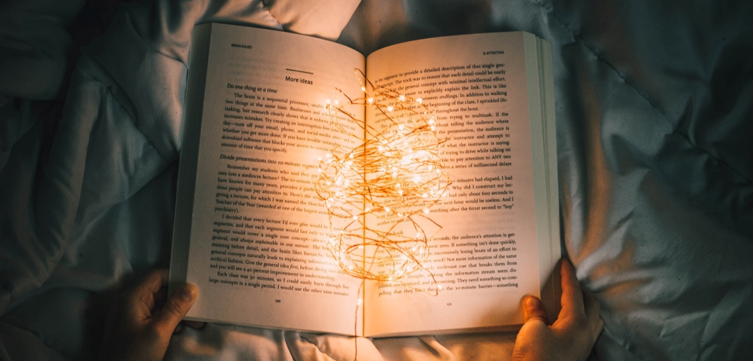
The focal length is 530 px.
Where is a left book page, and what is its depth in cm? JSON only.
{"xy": [261, 180], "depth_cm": 38.8}
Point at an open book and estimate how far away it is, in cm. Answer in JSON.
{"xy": [288, 219], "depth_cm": 38.8}
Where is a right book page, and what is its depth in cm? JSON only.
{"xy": [483, 183], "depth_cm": 39.1}
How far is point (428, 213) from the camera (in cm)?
39.2
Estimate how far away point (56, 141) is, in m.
0.372
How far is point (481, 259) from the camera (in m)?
0.386
